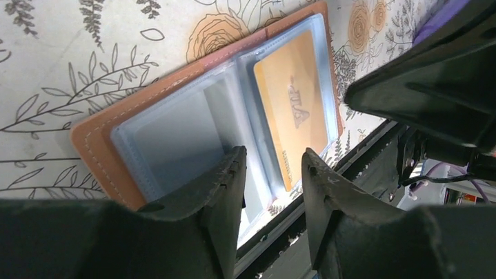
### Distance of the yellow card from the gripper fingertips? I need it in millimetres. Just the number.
46

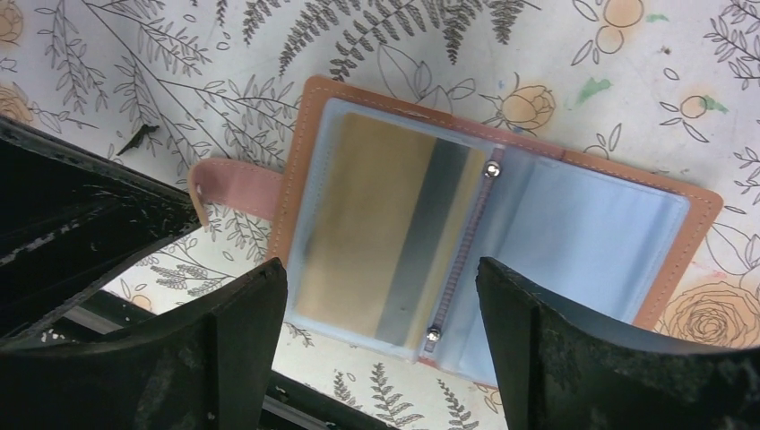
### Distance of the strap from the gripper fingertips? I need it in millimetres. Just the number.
75

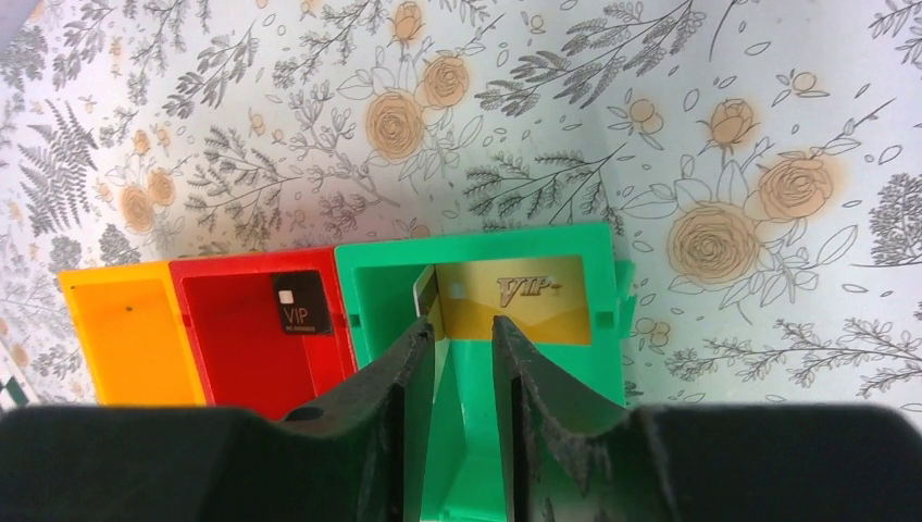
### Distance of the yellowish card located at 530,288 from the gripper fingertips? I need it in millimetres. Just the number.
94

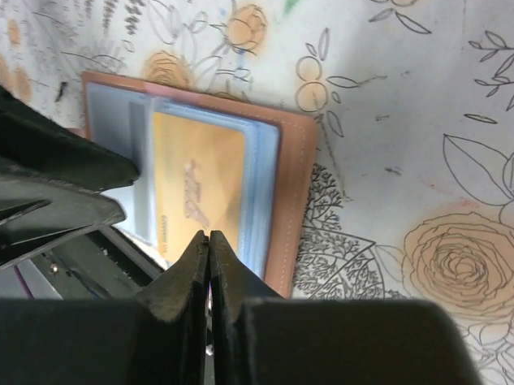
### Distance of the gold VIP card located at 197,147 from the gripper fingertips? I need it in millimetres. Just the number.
42

